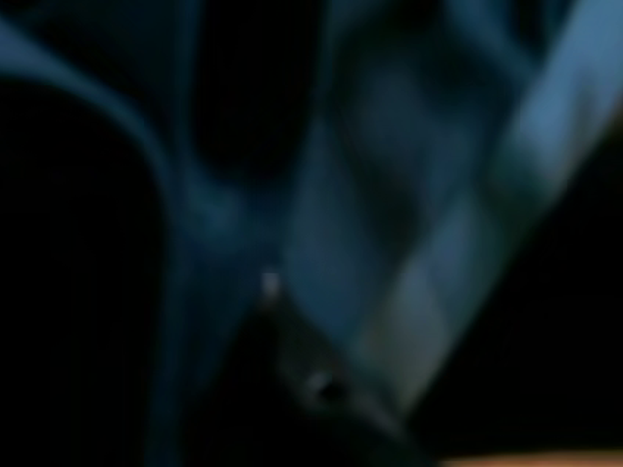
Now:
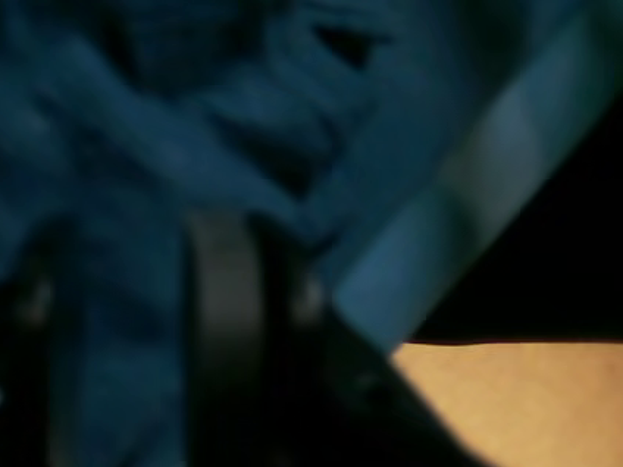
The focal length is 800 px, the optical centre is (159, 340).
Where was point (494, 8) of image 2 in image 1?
[389, 193]
